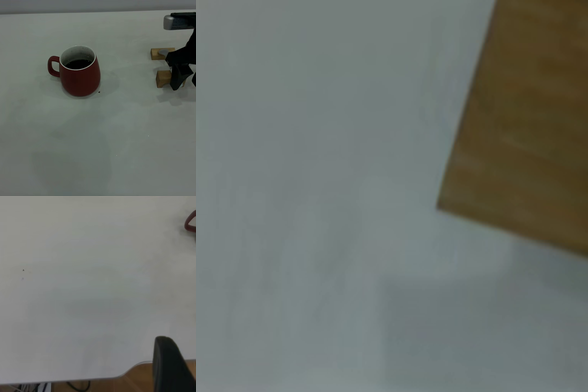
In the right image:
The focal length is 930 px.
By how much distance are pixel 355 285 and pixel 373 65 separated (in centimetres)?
4.1

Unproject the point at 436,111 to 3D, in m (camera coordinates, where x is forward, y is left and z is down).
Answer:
(0.162, -0.008, -0.015)

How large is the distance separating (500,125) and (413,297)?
0.051 metres

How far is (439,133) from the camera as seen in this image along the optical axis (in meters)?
0.163

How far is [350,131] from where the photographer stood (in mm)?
166

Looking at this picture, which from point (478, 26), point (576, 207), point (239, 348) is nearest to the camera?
point (576, 207)

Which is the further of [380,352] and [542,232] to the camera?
[380,352]

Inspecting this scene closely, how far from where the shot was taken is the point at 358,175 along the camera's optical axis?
16.8 centimetres

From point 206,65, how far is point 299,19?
0.019 meters

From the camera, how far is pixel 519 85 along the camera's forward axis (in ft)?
0.427

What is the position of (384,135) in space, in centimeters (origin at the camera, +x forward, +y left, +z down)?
(16.5, 0.1, -1.1)

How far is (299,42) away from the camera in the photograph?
0.164m

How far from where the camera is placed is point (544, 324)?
6.65 inches

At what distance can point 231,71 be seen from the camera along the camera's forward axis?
0.549ft

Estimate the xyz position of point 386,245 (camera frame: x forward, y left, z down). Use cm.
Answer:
(17.1, 0.1, 0.9)

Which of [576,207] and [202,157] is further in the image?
[202,157]

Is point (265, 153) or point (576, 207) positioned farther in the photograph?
point (265, 153)

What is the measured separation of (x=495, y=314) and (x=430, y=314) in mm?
12

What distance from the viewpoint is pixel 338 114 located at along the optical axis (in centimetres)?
16.6

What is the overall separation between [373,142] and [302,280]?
3.0 centimetres

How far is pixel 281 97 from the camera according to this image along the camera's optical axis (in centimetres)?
16.7

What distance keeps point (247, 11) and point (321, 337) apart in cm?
6.2

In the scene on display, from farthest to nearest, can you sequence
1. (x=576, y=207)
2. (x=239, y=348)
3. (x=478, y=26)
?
(x=239, y=348)
(x=478, y=26)
(x=576, y=207)
